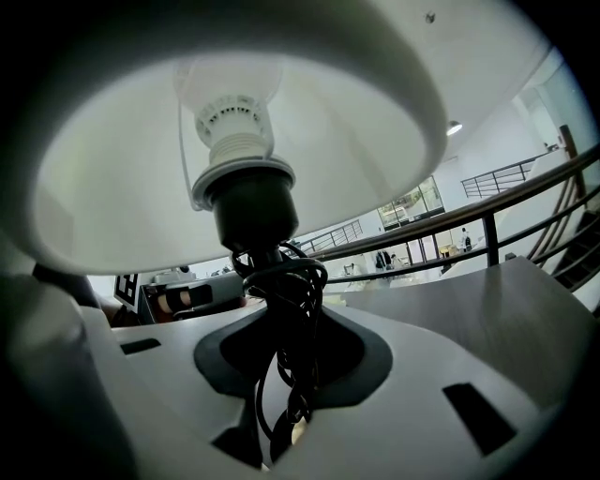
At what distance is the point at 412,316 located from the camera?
0.411m

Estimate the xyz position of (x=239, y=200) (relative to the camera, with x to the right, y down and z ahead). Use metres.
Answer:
(-0.038, -0.024, 0.085)

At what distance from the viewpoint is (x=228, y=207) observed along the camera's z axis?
0.085 metres

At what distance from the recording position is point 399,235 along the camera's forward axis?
65.7 cm

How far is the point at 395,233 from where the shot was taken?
678 mm

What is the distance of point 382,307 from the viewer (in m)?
0.549

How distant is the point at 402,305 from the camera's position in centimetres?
50.1

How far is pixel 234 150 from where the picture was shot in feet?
0.277

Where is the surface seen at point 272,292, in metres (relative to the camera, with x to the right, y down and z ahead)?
(-0.018, 0.037, 0.090)

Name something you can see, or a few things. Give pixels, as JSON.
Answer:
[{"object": "lamp", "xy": [240, 121]}]

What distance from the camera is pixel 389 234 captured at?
2.291ft
